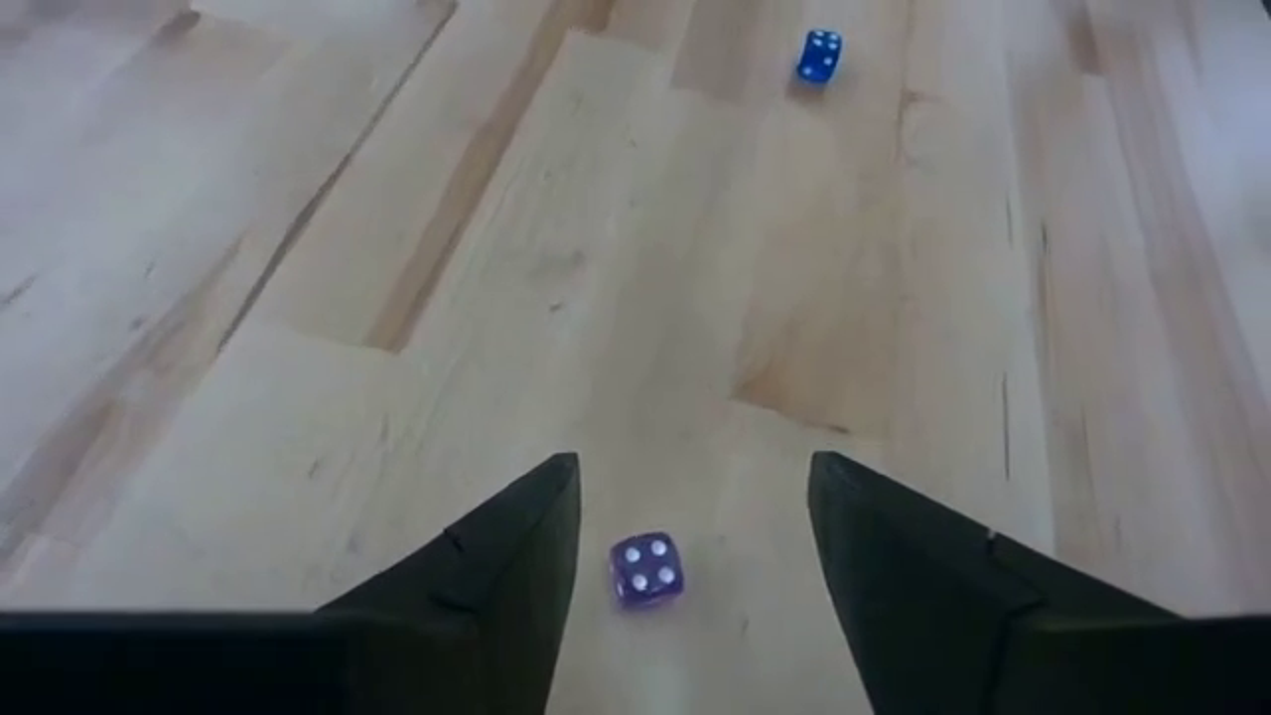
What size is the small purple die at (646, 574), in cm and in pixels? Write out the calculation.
Actual size ≈ 1.5 cm
Edge pixels: (639, 535), (653, 605)
Size in pixels = sqrt((653 - 639)^2 + (605 - 535)^2) = 71 px
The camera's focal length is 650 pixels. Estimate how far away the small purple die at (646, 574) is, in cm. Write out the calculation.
Depth = focal length * actual size / size in pixels = 650 * 1.5 / 71 = 13.7 cm
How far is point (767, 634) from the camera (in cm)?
14.5
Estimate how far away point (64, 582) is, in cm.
13.3
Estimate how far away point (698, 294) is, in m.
0.19
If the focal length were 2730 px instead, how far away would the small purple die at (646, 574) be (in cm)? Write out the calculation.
Depth = focal length * actual size / size in pixels = 2730 * 1.5 / 71 = 57.7 cm
